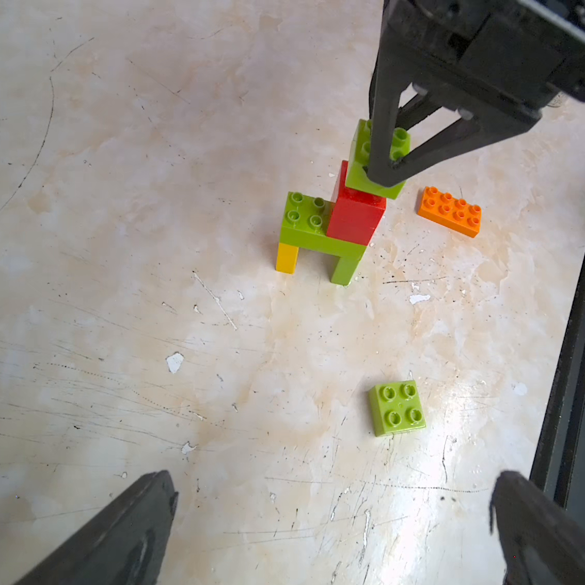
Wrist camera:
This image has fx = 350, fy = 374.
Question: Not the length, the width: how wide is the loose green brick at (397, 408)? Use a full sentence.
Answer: The true width of the loose green brick at (397, 408) is 0.036 metres.

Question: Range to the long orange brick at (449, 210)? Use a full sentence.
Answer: Judging by eye, the long orange brick at (449, 210) is 0.345 metres from the camera.

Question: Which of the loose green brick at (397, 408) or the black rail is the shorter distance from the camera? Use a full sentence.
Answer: Comparing the loose green brick at (397, 408) with the black rail, the nearer to the camera is the loose green brick.

